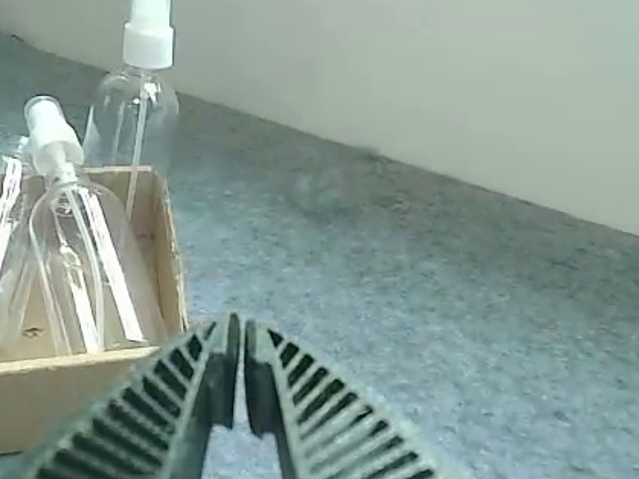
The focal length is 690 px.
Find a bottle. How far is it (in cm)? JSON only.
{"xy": [96, 287], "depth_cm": 27.9}
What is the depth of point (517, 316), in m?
0.340
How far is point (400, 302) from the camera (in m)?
0.344
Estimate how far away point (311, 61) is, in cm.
50.4
